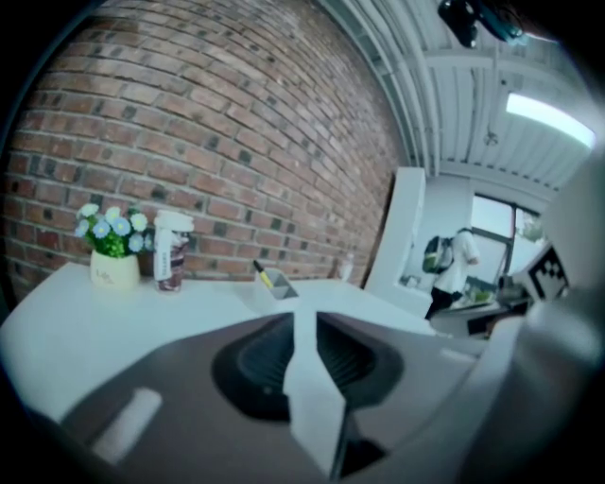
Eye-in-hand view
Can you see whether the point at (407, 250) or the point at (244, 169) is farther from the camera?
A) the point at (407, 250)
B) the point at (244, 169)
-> A
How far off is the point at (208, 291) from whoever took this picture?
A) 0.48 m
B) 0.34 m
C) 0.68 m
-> B
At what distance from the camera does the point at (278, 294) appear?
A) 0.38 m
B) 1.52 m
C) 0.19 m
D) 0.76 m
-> A
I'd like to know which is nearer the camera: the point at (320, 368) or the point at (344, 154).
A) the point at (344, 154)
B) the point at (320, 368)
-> B
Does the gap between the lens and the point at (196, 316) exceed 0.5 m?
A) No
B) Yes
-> A
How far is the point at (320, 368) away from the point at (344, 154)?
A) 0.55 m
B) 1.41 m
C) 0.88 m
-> C
